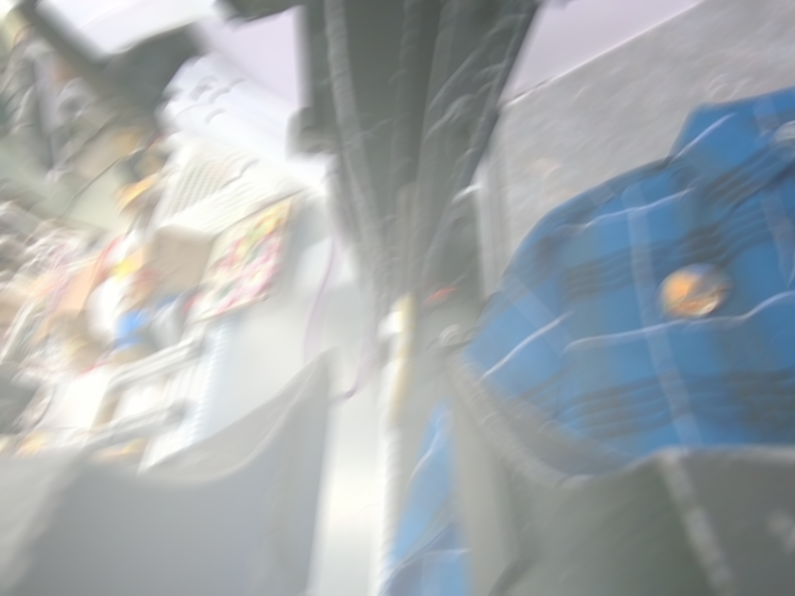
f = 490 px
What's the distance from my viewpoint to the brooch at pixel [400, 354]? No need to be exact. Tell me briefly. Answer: The z-distance from the camera to the brooch at pixel [400, 354] is 150 millimeters.
